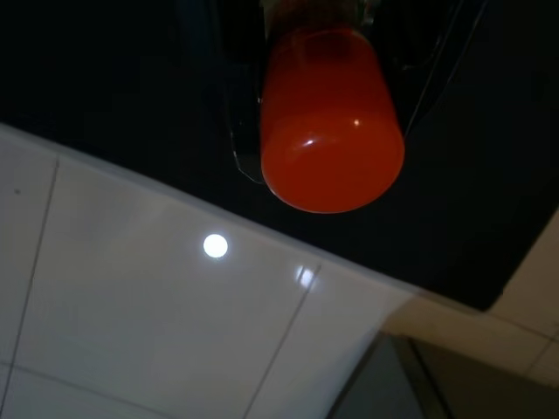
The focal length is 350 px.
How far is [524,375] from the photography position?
0.833m

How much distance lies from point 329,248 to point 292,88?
0.600m

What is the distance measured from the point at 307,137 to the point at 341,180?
12mm

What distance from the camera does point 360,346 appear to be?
771 mm

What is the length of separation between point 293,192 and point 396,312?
0.738m

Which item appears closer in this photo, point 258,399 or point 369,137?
point 369,137

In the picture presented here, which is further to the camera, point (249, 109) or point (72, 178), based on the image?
point (72, 178)

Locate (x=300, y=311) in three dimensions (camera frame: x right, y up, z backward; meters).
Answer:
(0.044, -0.199, -0.718)

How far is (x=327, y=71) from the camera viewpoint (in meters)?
0.066

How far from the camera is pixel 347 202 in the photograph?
0.073 m

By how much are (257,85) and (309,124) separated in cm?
1.5

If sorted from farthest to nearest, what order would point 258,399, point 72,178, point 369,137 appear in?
point 258,399
point 72,178
point 369,137

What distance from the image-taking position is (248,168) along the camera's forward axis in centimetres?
8.2

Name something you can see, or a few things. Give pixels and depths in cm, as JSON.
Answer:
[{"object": "orange bottle", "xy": [327, 123], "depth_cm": 6.1}]

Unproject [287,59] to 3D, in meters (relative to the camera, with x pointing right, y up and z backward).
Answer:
(0.002, 0.032, -0.070)

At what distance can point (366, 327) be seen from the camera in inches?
29.69

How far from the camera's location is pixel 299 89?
2.55 inches

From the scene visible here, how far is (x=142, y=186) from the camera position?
59.2 centimetres
